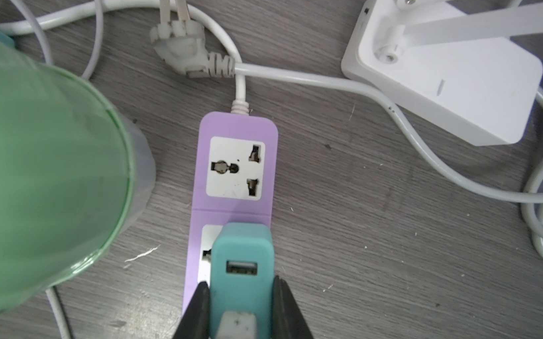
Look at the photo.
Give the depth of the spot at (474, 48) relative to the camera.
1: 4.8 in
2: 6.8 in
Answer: 2
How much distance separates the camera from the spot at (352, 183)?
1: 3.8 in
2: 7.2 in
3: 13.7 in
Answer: 2
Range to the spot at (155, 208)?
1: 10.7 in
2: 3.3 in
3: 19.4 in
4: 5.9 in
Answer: 4
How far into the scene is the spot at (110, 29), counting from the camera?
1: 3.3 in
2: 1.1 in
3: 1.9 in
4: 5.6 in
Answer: 4
